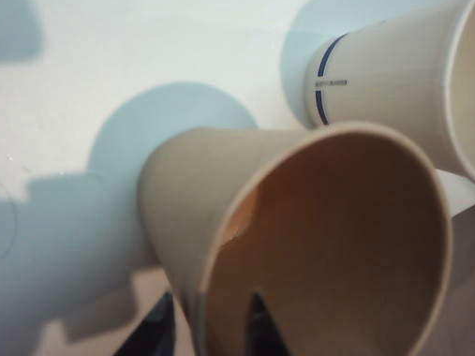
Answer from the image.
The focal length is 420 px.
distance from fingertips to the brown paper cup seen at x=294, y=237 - 0.074 meters
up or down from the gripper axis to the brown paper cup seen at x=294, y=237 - down
